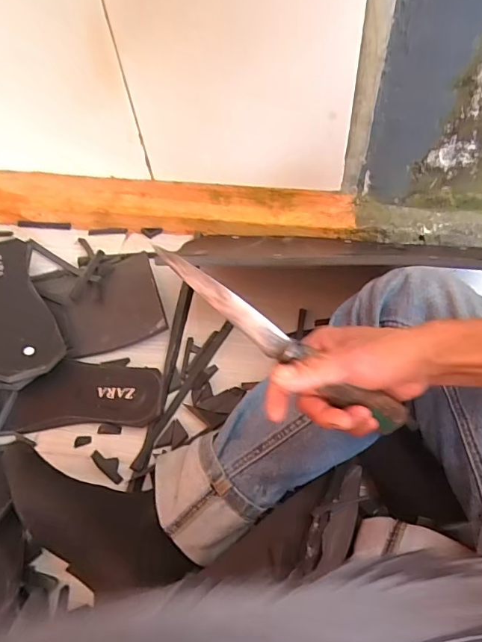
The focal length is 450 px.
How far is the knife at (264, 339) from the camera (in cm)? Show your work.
Opposite edges: (155, 253), (408, 421)
Real size across the view ≈ 21.6 cm
Apparent size = √((408 - 155)² + (421 - 253)²) = 304 px
Distance from the camera = focal length × real size / apparent size = 450 × 21.6 / 304 = 32.0 cm
